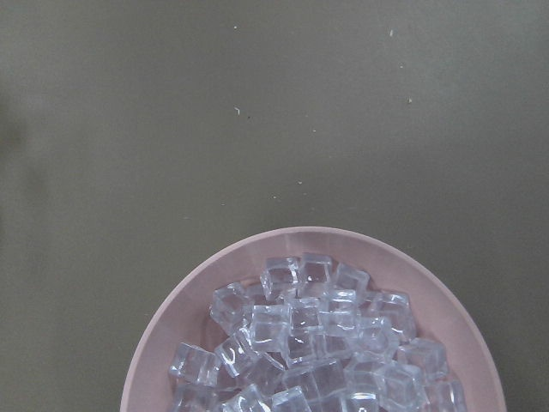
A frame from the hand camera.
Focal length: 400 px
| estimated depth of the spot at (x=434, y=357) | 239 mm |
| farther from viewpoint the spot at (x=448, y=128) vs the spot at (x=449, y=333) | the spot at (x=448, y=128) |
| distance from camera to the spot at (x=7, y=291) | 306 mm |
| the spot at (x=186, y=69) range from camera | 359 mm |
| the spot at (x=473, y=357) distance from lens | 221 mm |
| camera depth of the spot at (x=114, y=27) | 367 mm |
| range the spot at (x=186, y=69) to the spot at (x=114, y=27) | 80 mm |
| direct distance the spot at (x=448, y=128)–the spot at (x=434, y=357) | 205 mm |
